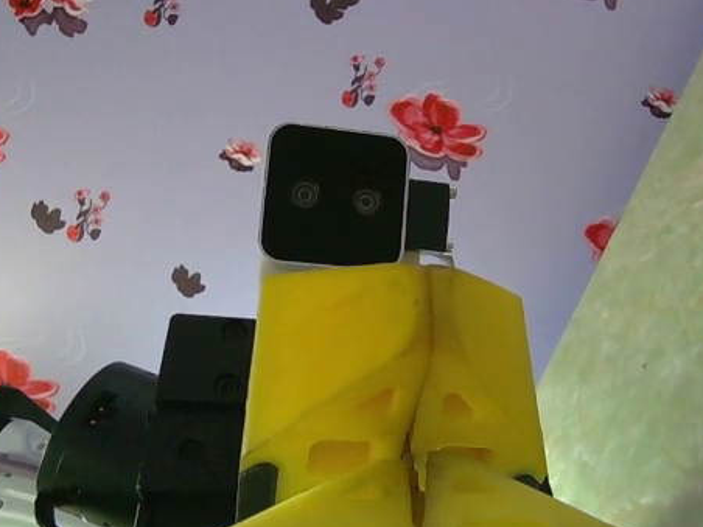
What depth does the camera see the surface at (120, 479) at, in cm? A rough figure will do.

Its depth is about 21 centimetres.

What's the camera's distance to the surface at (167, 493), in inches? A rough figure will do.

The surface at (167, 493) sits about 6 inches away.

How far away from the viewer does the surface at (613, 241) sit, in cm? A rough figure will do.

Around 62 centimetres.

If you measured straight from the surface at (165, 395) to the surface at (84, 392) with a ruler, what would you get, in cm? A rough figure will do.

I get 9 centimetres.

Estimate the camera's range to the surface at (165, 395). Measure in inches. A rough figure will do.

Looks like 6 inches.

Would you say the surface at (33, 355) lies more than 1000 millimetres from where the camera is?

Nope.

